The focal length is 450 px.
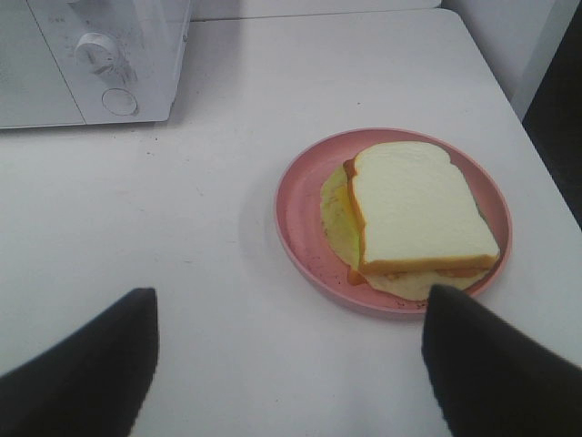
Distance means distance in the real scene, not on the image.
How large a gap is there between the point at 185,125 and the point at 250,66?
0.454ft

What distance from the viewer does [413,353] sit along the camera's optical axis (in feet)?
1.168

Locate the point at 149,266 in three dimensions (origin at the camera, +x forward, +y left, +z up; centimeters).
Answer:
(41.4, 12.8, -6.0)

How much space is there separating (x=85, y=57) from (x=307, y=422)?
1.220ft

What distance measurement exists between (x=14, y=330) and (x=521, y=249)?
0.444 metres

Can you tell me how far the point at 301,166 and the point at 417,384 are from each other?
0.224 meters

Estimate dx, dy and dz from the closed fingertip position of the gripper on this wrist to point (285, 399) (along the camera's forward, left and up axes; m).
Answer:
(0.216, 0.004, -0.115)

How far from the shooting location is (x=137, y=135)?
52.8 cm

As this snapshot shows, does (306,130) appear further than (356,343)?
Yes

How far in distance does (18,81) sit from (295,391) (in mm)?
407

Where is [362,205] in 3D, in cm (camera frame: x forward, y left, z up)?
(38.1, -6.0, -0.4)

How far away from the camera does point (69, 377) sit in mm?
75

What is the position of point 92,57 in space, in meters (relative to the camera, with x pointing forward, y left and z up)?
(0.431, 0.187, 0.134)

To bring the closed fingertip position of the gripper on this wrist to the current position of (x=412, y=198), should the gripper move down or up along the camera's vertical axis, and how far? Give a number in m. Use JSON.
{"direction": "up", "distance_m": 0.033}

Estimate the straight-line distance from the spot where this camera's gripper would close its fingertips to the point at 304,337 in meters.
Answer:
0.259

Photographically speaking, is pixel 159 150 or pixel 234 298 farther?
pixel 159 150

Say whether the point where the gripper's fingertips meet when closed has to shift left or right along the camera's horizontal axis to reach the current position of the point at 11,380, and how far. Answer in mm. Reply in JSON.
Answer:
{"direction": "left", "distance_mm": 46}

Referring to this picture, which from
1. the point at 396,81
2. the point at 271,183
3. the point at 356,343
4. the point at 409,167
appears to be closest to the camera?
the point at 356,343

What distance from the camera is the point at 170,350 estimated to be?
364 mm

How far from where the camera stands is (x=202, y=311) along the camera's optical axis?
1.260ft

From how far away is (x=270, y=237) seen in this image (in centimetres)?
43.1

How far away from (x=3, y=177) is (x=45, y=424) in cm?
50.9

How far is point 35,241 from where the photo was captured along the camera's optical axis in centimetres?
43.6

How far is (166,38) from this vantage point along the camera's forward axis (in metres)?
0.519

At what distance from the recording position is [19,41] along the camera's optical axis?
435mm

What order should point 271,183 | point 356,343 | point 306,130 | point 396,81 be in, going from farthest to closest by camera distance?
point 396,81, point 306,130, point 271,183, point 356,343

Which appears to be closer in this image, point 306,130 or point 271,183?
point 271,183
